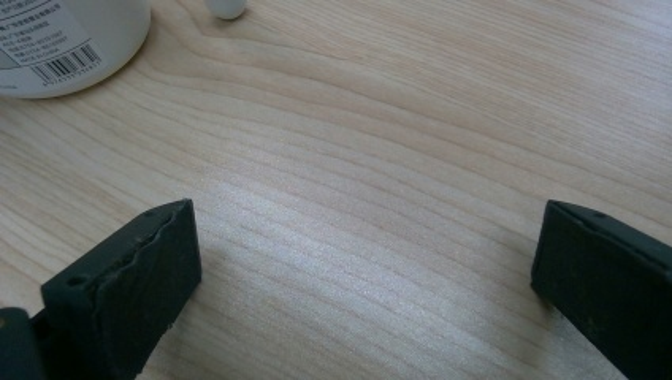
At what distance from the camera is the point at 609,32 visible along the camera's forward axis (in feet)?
0.451

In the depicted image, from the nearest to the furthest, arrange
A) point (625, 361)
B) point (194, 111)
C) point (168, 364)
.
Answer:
point (625, 361), point (168, 364), point (194, 111)

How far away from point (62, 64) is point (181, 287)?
9.4 cm

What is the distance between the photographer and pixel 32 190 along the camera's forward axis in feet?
0.351

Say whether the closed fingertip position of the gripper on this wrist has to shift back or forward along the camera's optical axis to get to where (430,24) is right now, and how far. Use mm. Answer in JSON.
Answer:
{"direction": "forward", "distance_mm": 28}

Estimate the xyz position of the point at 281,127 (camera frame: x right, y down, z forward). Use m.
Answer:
(-0.018, -0.021, 0.117)

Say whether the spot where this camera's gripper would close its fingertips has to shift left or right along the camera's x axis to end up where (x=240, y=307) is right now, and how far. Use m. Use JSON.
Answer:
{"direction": "left", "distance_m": 0.034}

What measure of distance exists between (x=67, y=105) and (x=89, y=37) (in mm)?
26

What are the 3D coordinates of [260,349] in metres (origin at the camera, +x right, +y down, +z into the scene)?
(-0.019, 0.040, 0.086)

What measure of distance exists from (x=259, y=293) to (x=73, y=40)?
103 mm

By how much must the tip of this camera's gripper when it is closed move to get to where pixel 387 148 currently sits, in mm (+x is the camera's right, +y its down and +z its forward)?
(8, -20, 1)

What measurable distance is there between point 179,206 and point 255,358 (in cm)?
4.2

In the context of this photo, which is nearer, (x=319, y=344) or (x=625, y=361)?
(x=625, y=361)

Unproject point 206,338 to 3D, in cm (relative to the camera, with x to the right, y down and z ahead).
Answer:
(-3.3, 3.8, 8.8)

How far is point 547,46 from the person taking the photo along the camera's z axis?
0.134 meters

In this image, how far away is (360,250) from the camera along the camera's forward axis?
0.098 meters

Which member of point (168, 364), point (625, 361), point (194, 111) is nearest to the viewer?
point (625, 361)

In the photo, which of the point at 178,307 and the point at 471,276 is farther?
the point at 471,276

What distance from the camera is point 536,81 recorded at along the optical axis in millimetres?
126

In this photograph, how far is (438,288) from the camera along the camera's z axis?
93 millimetres

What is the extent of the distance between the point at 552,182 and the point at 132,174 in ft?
0.435

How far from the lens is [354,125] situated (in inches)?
4.62

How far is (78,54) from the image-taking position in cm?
11.5

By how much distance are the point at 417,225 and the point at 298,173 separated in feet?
0.131

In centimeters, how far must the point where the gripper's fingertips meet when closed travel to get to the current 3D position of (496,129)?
5.3

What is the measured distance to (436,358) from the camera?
0.085m
